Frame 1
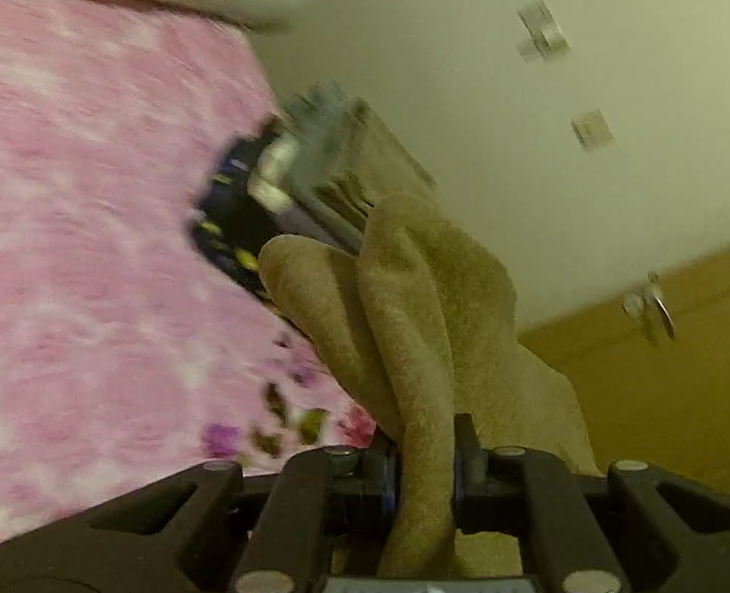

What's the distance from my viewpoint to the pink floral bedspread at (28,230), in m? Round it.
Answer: 0.5
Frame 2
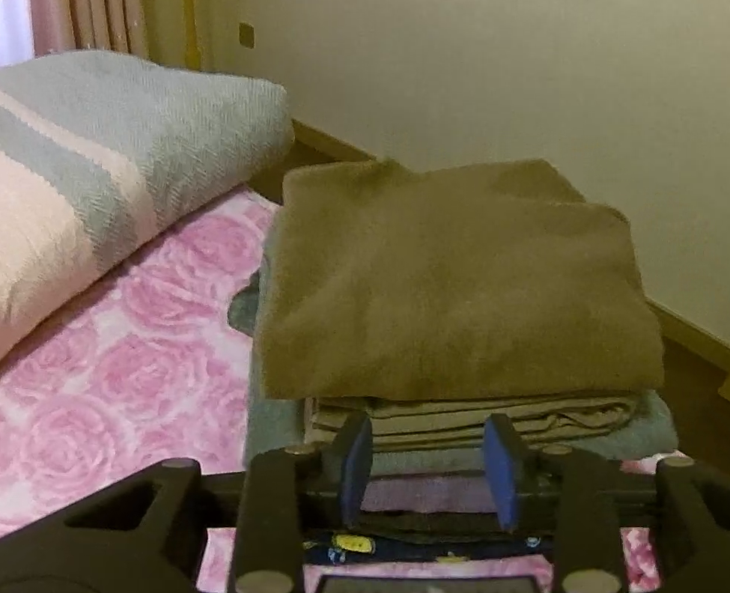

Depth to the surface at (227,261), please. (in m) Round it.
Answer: 0.7
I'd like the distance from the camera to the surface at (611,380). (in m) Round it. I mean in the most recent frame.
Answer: 0.3
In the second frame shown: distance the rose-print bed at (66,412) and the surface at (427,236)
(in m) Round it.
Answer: 0.5
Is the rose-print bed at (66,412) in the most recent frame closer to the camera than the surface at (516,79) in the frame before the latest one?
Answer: yep
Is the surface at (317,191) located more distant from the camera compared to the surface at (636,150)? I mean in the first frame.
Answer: nope
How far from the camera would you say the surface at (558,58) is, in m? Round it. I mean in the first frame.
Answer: 1.5
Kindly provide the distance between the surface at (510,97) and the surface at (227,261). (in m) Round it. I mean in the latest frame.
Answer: 0.9
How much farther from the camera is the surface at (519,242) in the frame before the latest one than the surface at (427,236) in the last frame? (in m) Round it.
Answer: 1.3
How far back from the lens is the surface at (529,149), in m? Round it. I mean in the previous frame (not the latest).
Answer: 1.6
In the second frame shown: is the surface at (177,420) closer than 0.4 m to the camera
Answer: nope
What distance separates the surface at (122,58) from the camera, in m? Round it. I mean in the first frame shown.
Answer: 0.7
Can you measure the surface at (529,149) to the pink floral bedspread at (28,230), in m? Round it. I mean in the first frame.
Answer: 1.4
